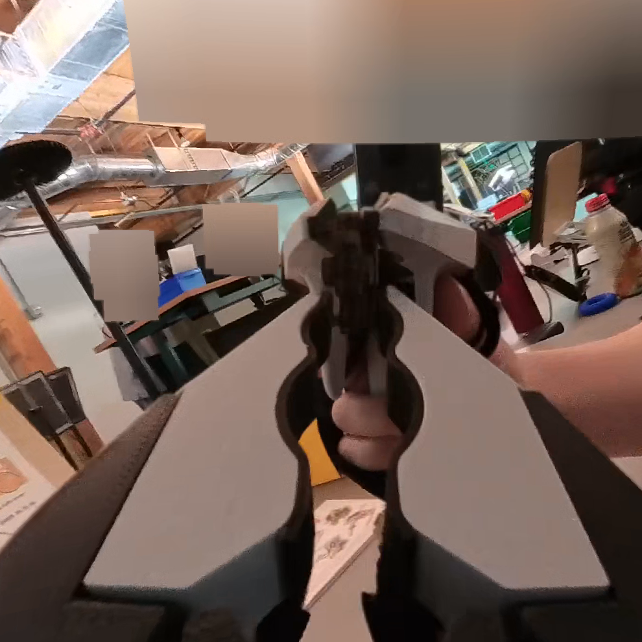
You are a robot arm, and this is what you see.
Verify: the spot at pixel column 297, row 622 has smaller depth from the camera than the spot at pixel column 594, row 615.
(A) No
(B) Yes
A

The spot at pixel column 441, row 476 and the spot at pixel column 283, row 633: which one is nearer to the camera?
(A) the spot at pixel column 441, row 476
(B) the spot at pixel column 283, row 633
A

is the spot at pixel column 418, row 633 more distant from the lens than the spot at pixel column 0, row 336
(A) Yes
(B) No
B

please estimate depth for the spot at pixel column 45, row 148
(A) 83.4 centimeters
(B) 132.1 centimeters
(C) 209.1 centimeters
C

